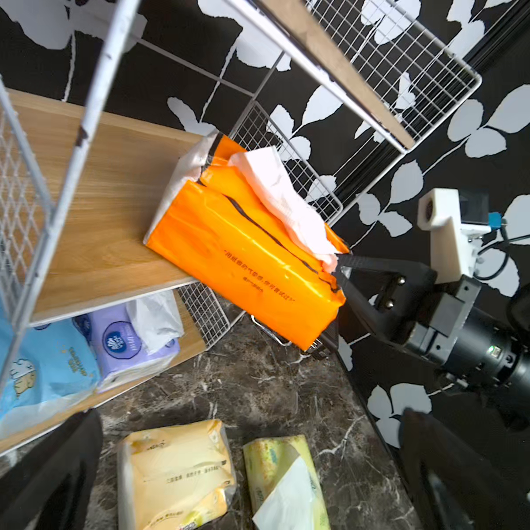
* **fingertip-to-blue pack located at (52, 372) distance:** 30cm.
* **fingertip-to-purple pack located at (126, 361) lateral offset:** 15cm left.
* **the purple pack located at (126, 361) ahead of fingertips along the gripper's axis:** 19cm.
